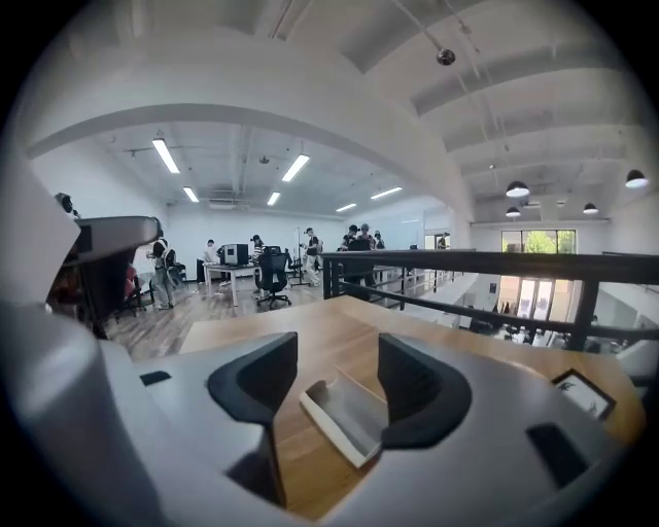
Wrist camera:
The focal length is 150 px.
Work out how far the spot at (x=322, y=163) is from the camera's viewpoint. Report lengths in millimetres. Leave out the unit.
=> 3995
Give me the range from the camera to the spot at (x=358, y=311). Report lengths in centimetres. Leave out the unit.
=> 69.8
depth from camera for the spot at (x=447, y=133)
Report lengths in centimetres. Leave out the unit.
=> 256.7
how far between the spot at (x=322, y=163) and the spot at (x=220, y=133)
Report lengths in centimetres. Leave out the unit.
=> 268.1
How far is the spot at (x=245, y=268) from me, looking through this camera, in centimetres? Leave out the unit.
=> 289.0
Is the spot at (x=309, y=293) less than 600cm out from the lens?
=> yep
